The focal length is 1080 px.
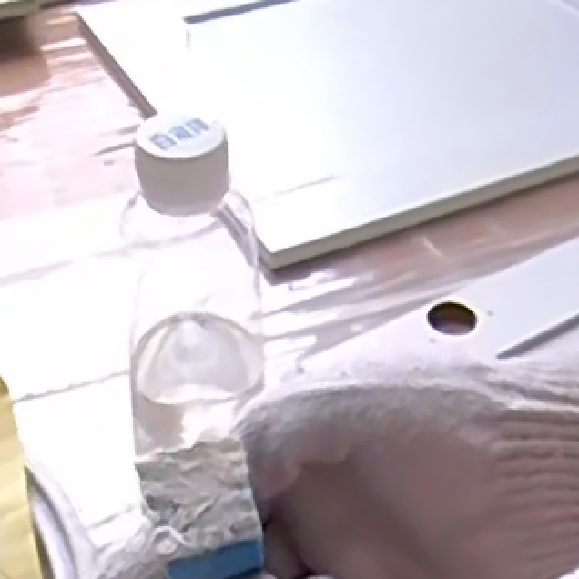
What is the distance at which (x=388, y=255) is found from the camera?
617mm

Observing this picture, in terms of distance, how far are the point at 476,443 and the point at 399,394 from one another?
24mm

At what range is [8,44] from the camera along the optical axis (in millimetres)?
807

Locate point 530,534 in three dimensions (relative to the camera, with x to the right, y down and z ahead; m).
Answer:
(0.066, 0.067, 0.295)

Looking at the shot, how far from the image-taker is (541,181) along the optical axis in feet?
2.167

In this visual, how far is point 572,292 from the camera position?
0.573 m

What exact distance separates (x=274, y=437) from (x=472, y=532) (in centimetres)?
6.1

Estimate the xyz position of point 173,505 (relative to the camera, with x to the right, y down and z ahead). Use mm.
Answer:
(-27, 51, 254)

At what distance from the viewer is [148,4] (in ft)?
2.710

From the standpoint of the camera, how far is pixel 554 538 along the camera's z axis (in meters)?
0.297

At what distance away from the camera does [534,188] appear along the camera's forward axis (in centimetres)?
65.9

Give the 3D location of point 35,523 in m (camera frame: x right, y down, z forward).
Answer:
(-0.101, 0.093, 0.432)

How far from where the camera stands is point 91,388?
0.533m

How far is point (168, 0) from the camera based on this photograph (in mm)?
831
